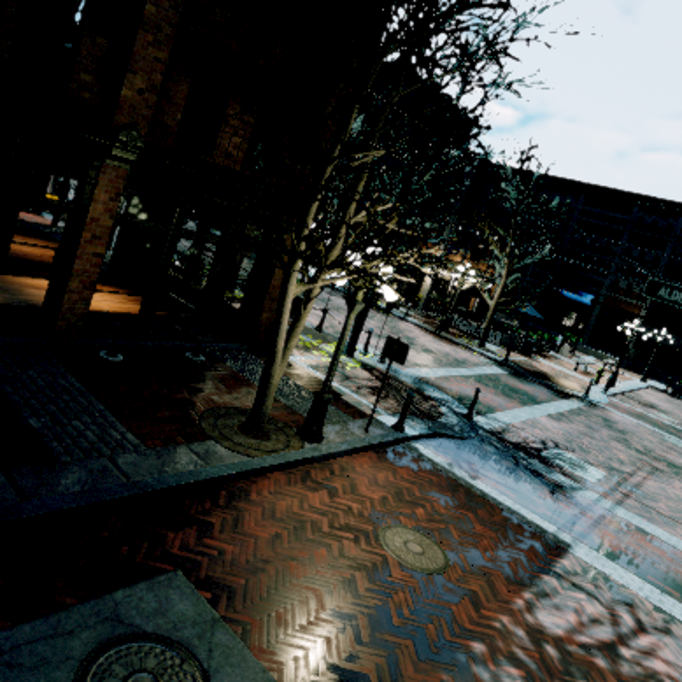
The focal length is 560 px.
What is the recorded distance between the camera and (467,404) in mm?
16961

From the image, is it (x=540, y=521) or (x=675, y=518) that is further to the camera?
(x=675, y=518)

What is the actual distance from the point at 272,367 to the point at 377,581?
3593 mm

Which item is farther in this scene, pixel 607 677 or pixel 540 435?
pixel 540 435

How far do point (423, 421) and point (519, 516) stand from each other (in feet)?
11.4

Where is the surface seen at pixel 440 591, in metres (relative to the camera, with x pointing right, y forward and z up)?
(1.26, 7.55, -3.12)

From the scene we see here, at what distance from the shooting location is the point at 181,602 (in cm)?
583

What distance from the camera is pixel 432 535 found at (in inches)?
348

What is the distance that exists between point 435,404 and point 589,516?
4.97 meters

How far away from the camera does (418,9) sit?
21.7 feet

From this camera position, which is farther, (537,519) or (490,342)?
(490,342)

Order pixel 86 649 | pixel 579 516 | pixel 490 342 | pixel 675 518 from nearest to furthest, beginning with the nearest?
1. pixel 86 649
2. pixel 579 516
3. pixel 675 518
4. pixel 490 342

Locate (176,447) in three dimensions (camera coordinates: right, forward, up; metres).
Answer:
(-2.40, 8.34, -1.52)

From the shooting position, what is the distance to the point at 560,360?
3353 centimetres

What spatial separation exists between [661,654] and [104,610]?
23.0ft

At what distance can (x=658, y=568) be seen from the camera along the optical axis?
10.5 metres

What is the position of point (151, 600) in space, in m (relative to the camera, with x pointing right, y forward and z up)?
(-1.83, 5.71, -2.47)

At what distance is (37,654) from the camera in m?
4.77

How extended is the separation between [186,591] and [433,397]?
1121 centimetres

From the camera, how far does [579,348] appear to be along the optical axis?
1656 inches

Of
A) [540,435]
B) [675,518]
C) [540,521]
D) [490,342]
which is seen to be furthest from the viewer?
[490,342]

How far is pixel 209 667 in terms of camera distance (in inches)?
207

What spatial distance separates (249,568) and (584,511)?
7977 millimetres
